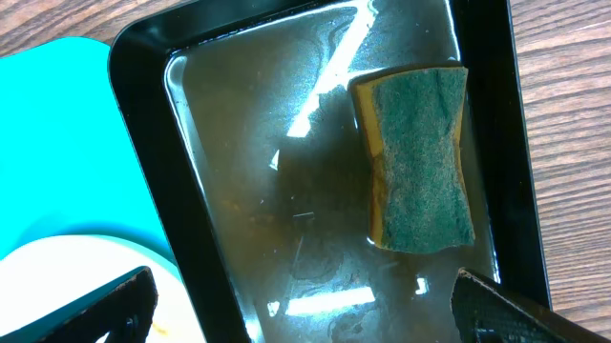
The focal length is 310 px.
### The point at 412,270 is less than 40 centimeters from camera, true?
Yes

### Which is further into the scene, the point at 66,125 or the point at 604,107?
The point at 66,125

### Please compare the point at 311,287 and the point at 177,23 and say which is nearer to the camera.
The point at 177,23

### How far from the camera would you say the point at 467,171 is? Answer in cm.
17.9 centimeters

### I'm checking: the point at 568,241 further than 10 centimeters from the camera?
Yes

